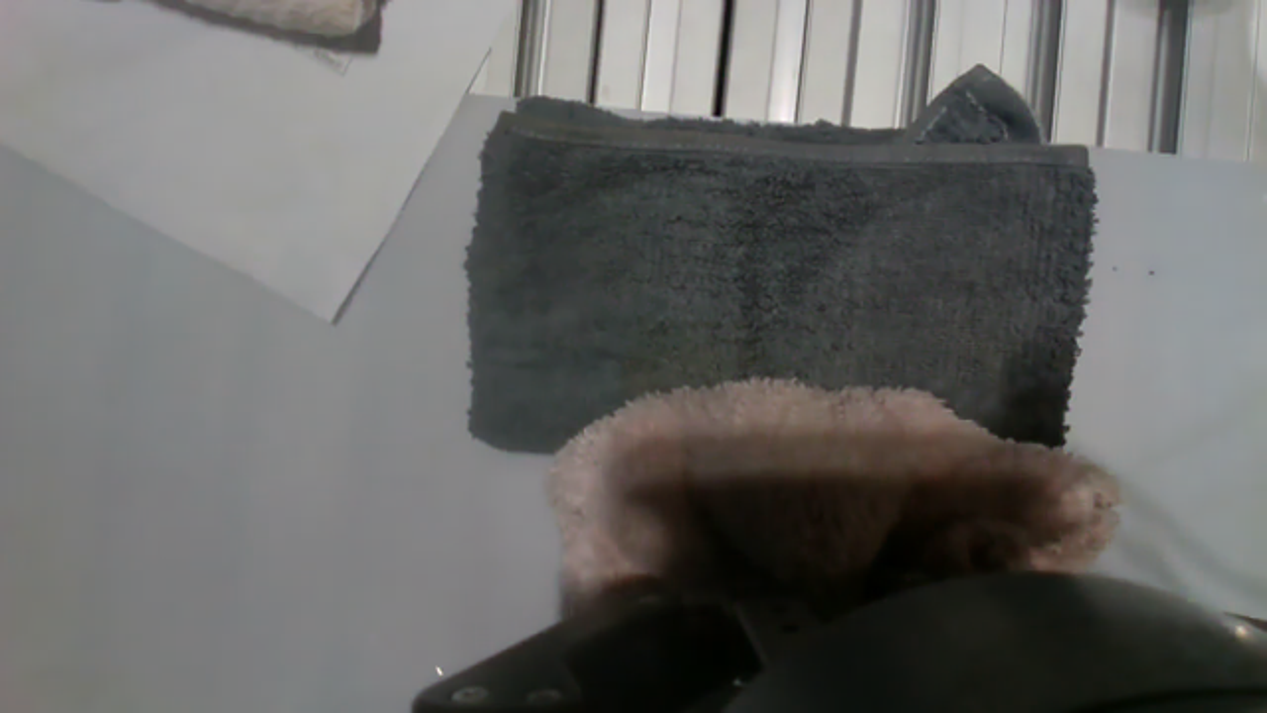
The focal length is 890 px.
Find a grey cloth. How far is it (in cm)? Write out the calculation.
Pixel: (701, 254)
Endpoints: (467, 265), (1087, 256)
Apparent size = sqrt((1087 - 467)^2 + (265 - 256)^2) = 620 px
Physical size: about 18.4 cm
Depth = focal length * physical size / apparent size = 890 * 18.4 / 620 = 26.4 cm
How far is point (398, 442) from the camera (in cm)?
32.1
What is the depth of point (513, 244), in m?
0.27
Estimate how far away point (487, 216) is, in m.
0.26
